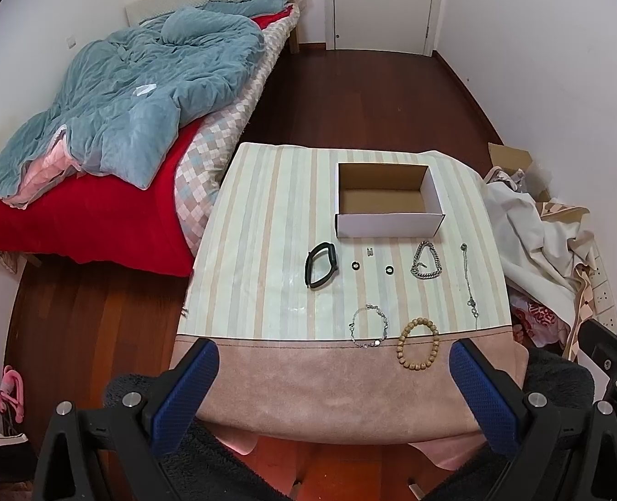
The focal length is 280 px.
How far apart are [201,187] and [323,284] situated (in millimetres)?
362

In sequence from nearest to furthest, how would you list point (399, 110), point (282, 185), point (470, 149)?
point (282, 185) → point (470, 149) → point (399, 110)

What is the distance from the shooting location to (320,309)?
0.433m

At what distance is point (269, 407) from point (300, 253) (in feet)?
0.849

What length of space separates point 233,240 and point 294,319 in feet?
0.630

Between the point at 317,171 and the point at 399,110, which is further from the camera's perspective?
the point at 399,110

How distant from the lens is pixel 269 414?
0.355 metres

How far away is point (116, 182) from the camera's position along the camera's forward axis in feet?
1.839

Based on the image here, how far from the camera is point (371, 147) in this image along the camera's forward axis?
1.262 m

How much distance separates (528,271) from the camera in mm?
679

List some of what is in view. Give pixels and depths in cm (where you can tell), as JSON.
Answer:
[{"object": "stiff wooden bead bracelet", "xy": [419, 345]}, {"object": "dark wooden floor", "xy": [376, 99], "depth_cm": 149.8}, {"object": "red-sheeted bed", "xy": [79, 216]}]

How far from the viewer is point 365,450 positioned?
0.645m

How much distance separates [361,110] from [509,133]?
32.56 inches

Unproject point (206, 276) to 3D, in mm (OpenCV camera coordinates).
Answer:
(-184, 46, 479)

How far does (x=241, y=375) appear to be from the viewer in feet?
1.276

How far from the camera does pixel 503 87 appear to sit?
1.024 meters

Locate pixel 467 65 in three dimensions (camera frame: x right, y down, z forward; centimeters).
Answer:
(103.7, -128.0, 136.7)

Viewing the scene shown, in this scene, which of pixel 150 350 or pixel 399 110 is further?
pixel 399 110
